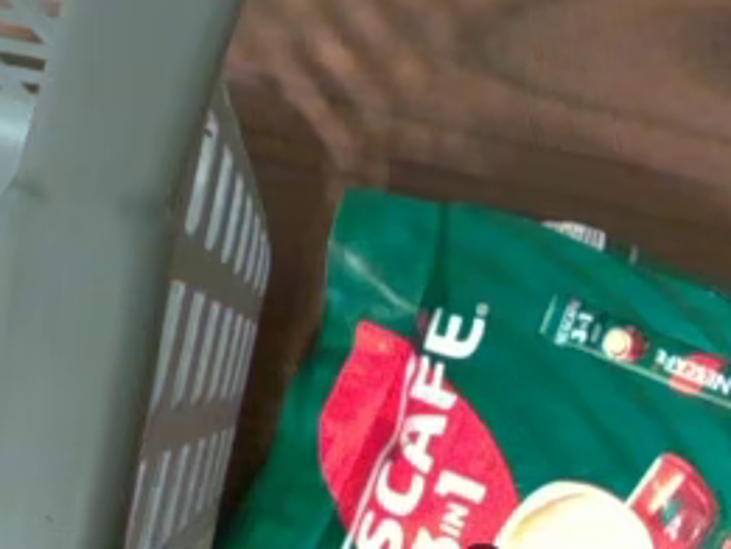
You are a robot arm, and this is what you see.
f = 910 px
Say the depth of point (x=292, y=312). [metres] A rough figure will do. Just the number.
0.37

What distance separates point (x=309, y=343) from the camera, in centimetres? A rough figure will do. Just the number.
36

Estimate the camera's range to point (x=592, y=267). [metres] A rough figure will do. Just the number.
0.29

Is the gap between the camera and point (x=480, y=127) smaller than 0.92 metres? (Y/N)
Y

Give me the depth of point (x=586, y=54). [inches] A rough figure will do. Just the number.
15

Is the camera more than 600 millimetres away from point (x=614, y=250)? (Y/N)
N

